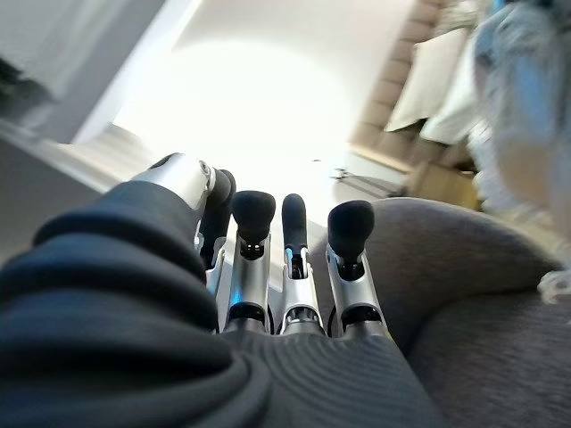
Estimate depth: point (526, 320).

Maybe 35.9 cm.

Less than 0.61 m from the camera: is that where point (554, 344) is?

yep

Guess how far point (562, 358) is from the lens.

I'd estimate 28.7 cm.

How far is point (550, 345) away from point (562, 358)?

2.5 cm

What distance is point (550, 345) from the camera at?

Around 31.0 cm.

